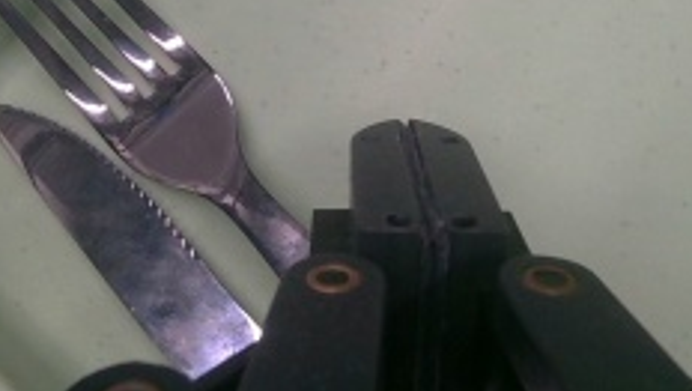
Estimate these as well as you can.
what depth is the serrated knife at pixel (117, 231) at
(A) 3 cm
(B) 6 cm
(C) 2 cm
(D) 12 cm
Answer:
(D) 12 cm
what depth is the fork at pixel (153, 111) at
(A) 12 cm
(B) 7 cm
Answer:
(A) 12 cm
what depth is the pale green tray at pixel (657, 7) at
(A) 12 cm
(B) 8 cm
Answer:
(A) 12 cm
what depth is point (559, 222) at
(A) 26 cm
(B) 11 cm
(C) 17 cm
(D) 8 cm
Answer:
(B) 11 cm
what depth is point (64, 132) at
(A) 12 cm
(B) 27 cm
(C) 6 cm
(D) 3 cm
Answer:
(A) 12 cm
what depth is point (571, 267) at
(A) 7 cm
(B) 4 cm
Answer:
(A) 7 cm
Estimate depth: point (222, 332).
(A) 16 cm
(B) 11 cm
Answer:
(B) 11 cm
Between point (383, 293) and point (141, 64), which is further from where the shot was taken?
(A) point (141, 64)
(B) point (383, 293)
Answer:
(A) point (141, 64)
